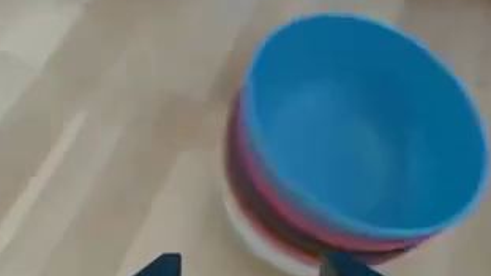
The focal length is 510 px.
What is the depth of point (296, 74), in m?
0.331
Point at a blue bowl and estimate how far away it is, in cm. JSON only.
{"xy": [362, 117], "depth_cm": 35.6}
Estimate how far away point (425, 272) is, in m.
0.412
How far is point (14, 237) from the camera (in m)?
0.375
